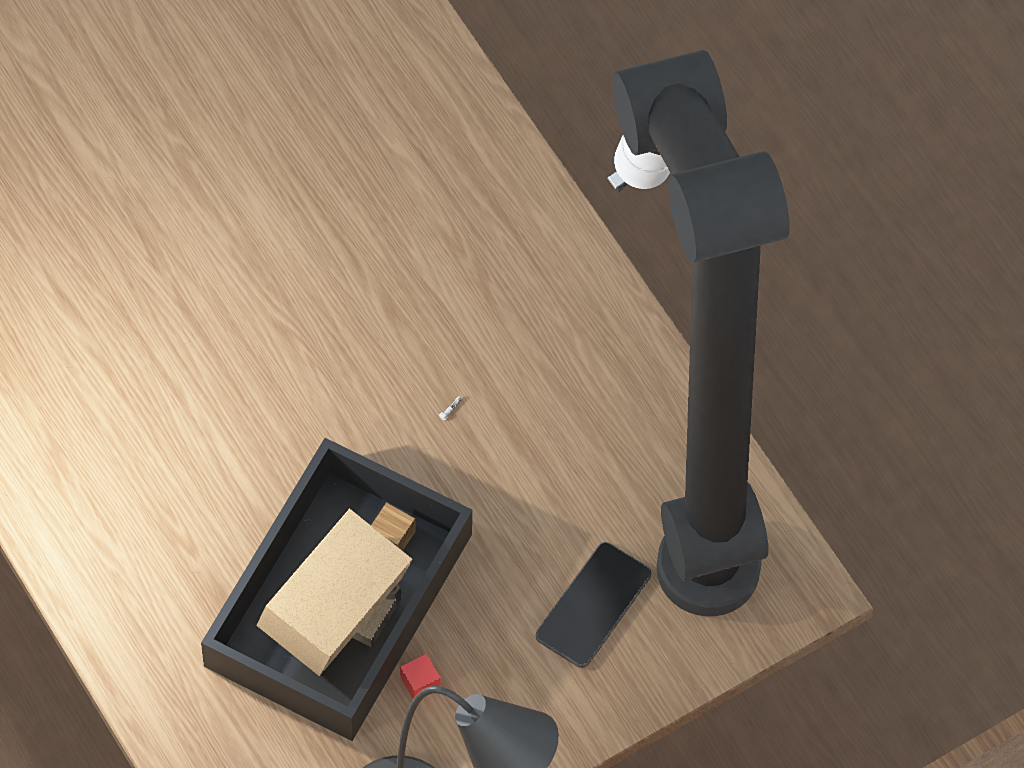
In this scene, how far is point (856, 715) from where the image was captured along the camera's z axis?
5763mm

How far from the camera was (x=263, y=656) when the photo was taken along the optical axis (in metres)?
4.91

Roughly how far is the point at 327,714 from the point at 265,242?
2.142ft

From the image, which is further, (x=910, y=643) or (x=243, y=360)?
(x=910, y=643)

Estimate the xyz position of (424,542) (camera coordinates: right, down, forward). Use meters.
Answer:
(-0.105, 0.190, 4.980)

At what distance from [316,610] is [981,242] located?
5.408 ft

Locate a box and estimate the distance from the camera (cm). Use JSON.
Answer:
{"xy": [334, 592], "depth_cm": 481.5}

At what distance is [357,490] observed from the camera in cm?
500.8

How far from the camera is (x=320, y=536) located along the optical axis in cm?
498.1

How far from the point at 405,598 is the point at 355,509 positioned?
131mm

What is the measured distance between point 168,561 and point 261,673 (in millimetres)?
222

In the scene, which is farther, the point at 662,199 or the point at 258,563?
the point at 662,199

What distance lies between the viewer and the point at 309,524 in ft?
16.36

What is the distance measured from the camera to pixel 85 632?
4.92 m

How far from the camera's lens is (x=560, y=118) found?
6.17m

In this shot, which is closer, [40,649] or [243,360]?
[243,360]

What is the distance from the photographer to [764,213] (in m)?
4.29

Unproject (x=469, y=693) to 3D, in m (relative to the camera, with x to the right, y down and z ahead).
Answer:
(-0.050, 0.366, 4.900)
